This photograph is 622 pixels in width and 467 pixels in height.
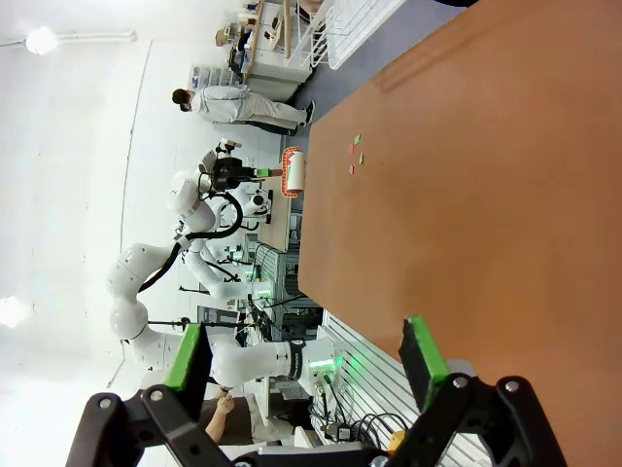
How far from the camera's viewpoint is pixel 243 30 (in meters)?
3.433

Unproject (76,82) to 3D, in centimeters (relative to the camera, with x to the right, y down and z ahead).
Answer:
(-277.5, -186.3, 319.1)

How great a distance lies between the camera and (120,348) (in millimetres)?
3439

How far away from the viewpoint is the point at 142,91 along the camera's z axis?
3.490 meters

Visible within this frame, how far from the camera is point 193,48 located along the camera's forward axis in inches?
145.35

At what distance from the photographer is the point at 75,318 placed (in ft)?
10.706

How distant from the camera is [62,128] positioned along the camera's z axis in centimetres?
316.5

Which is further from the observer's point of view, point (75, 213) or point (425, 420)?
point (75, 213)

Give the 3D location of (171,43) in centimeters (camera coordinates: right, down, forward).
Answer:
(-171.1, -240.4, 359.5)

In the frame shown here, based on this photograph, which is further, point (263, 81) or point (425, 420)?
point (263, 81)

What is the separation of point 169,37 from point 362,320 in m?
4.314

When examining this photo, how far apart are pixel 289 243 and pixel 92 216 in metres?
2.638

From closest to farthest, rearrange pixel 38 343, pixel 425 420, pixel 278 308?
pixel 425 420
pixel 278 308
pixel 38 343

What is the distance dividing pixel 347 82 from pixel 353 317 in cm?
263.7

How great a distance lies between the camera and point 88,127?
3282 mm

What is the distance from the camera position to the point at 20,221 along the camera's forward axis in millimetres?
3026

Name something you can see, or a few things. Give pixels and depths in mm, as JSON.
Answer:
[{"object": "table", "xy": [486, 195], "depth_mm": 437}]

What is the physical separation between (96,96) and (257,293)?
3071 millimetres
